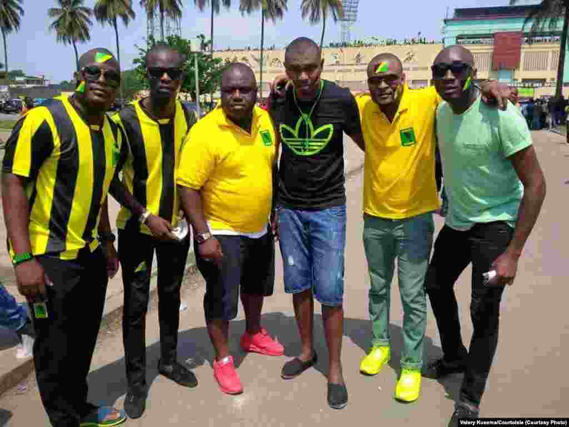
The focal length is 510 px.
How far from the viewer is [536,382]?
343cm

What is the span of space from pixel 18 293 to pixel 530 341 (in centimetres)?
467

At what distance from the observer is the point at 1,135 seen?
2384 cm

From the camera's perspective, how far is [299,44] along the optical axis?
3217 mm

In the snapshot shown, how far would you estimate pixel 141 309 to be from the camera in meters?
3.37

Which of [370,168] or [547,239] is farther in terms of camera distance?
[547,239]

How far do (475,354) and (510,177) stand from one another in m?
1.07

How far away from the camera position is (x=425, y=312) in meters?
3.43

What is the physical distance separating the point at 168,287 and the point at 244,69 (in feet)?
5.14

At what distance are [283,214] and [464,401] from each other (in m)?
1.64

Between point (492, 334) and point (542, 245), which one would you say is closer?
point (492, 334)

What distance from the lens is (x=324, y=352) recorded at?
4012 millimetres

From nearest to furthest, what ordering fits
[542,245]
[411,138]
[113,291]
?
[411,138], [113,291], [542,245]

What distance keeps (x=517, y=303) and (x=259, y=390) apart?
274cm

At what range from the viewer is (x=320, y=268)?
3.44 metres

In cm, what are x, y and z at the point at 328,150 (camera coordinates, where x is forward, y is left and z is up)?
(336, -29, 42)

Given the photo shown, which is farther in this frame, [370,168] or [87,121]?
[370,168]

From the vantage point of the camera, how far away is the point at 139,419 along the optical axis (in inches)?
125

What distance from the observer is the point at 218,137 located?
3221mm

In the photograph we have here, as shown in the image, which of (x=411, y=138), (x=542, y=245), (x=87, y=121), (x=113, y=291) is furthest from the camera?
(x=542, y=245)

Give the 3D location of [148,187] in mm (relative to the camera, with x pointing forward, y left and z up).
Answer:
(3268, 878, 167)

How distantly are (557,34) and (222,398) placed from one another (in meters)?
68.7

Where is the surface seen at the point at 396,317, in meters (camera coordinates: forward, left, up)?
(4.57, -1.01, -0.94)
